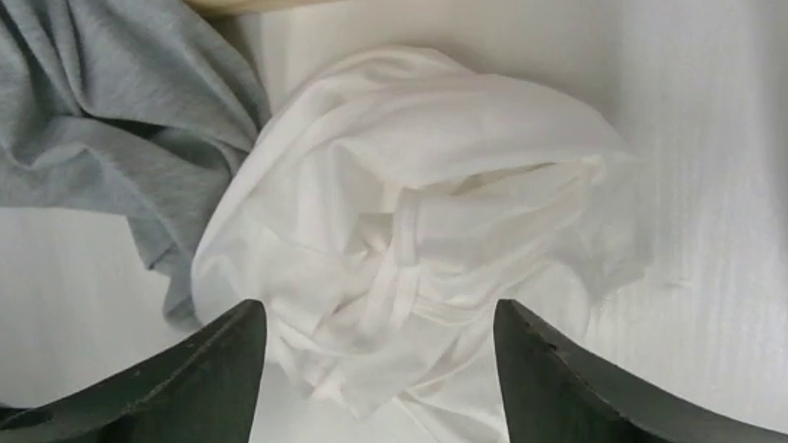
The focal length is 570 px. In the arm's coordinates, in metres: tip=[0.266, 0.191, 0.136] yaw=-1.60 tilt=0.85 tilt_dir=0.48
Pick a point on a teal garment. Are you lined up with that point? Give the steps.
Teal garment: pixel (84, 92)
Going straight down, the gripper lands at: (492, 253)
Error right in the picture ~ -0.201 m
Error up in the picture ~ 0.067 m
Picture right, in the arm's axes = (cos(yaw), sin(yaw)) = (cos(-1.60), sin(-1.60)) = (-0.029, -1.000)
Picture up, in the arm's axes = (-sin(yaw), cos(yaw)) = (1.000, -0.029)
Move = error right * picture right + error up * picture up = -0.201 * (-0.029, -1.000) + 0.067 * (1.000, -0.029) = (0.073, 0.199) m
New position = tip + move = (0.266, 0.191) + (0.073, 0.199) = (0.339, 0.390) m
Length of the move = sqrt(0.073**2 + 0.199**2) = 0.212 m
Lined up (within 0.02 m)? 0.212 >= 0.02, so no
